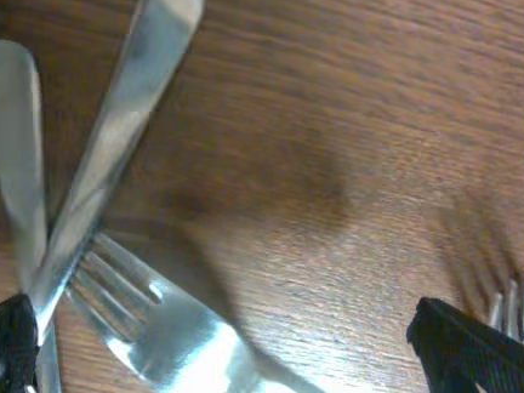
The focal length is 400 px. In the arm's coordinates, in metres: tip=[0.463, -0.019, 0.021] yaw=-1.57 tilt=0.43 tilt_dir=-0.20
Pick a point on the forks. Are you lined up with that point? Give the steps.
Forks: at (161, 332)
Spot straight below the gripper: (214, 285)
Offset right in the image: about -0.016 m
Offset up in the image: about -0.015 m
Image right, in the arm's axes = (cos(yaw), sin(yaw)) = (cos(-1.57), sin(-1.57)) = (0.001, -1.000)
Image up, in the arm's axes = (-sin(yaw), cos(yaw)) = (1.000, 0.001)
Move = offset right * image right + offset up * image up = -0.016 * (0.001, -1.000) + (-0.015) * (1.000, 0.001) = (-0.015, 0.016) m
New position = tip + move = (0.463, -0.019) + (-0.015, 0.016) = (0.448, -0.003) m
Length of the move = sqrt((-0.015)^2 + 0.016^2) = 0.022 m
Lined up (within 0.02 m)? 0.022 >= 0.02, so no
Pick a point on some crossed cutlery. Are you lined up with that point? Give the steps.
Crossed cutlery: at (43, 254)
Spot straight below the gripper: (214, 285)
Offset right in the image: about -0.052 m
Offset up in the image: about 0.010 m
Image right, in the arm's axes = (cos(yaw), sin(yaw)) = (cos(-1.57), sin(-1.57)) = (0.001, -1.000)
Image up, in the arm's axes = (-sin(yaw), cos(yaw)) = (1.000, 0.001)
Move = offset right * image right + offset up * image up = -0.052 * (0.001, -1.000) + 0.010 * (1.000, 0.001) = (0.010, 0.052) m
New position = tip + move = (0.463, -0.019) + (0.010, 0.052) = (0.473, 0.033) m
Length of the move = sqrt(0.010^2 + 0.052^2) = 0.053 m
Lined up (within 0.02 m)? 0.053 >= 0.02, so no
